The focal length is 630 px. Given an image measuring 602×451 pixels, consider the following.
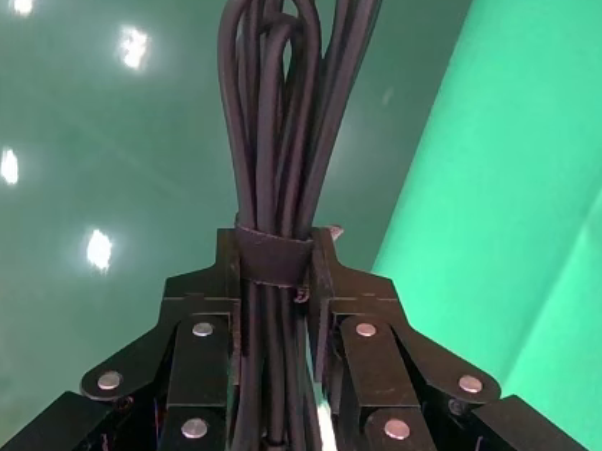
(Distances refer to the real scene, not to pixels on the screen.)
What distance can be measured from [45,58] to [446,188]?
0.514 m

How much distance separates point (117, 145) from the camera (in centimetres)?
64.8

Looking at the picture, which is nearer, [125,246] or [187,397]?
[187,397]

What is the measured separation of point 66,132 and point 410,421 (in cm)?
69.0

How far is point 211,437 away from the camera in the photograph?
0.302ft

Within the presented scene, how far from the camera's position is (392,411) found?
0.328 ft

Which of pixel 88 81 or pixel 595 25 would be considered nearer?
pixel 595 25

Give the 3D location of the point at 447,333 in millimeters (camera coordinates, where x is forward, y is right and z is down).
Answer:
(444, 100, 76)

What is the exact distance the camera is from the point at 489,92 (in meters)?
0.397

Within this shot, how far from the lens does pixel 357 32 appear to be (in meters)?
0.144

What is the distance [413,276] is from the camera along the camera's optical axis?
453 mm

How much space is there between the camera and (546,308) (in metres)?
0.398

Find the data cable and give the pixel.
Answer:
(282,102)

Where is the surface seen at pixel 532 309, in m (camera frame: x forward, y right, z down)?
(0.405, 0.143, 0.053)

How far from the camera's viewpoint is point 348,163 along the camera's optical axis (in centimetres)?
46.9

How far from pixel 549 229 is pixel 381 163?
12.1 centimetres

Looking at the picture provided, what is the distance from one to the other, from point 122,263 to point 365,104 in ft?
1.191
